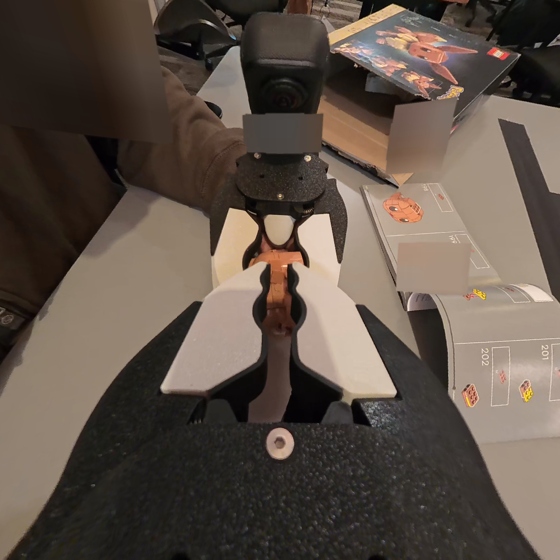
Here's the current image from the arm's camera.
(1) Please identify which of the open instruction booklet seen at x=500, y=363 and the lego box seen at x=424, y=60 is nearest the camera.
Solution: Pretty sure it's the open instruction booklet.
(2) How far off is the brown model seen at x=277, y=288 from whoever took this picture in metres?
Solution: About 0.152 m.
(3) How far back from the lens is pixel x=313, y=364 in metres?
Solution: Pixel x=313, y=364 sits about 0.071 m away.
(4) please estimate depth for pixel x=264, y=94
I need it in metres.
Solution: Close to 0.130 m.
